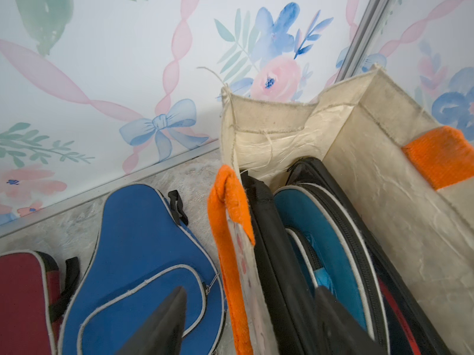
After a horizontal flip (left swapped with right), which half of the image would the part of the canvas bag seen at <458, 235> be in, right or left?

left

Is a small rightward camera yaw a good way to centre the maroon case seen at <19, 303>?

no

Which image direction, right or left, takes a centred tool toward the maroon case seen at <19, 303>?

left

